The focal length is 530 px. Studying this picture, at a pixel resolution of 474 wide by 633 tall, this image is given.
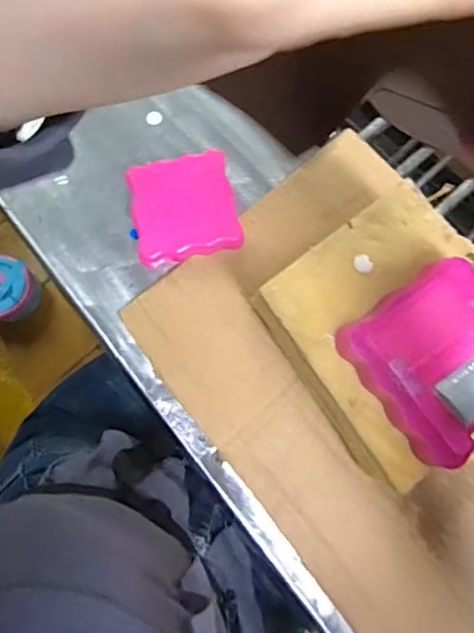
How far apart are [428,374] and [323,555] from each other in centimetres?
20.7

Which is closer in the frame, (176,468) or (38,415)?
(176,468)

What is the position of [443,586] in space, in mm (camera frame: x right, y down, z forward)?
(165, 210, 508)

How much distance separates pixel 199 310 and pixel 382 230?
0.623 ft

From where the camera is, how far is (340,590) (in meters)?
0.50

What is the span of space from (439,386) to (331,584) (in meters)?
0.22

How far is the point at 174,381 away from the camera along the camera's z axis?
515mm

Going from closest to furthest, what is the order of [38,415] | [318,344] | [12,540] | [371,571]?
[12,540] → [318,344] → [371,571] → [38,415]

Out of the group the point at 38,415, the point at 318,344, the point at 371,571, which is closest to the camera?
the point at 318,344

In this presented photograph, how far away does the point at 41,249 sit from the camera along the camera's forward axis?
512mm

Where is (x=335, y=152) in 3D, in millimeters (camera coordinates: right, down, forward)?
(100, -172, 534)

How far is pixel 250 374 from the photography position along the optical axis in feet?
1.70

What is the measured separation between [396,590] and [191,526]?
17.8cm

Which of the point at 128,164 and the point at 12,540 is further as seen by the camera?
the point at 128,164

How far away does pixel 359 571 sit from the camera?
0.51 meters

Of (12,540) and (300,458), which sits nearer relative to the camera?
(12,540)

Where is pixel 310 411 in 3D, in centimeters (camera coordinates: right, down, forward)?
(6.3, 7.9, 51.3)

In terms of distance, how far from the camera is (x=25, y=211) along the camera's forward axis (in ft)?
1.71

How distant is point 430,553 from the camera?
51.2cm

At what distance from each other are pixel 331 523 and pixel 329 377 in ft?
0.52

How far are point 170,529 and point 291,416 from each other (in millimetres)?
140

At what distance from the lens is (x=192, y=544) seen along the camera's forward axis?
1.505 ft

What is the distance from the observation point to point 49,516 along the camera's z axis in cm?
30.2
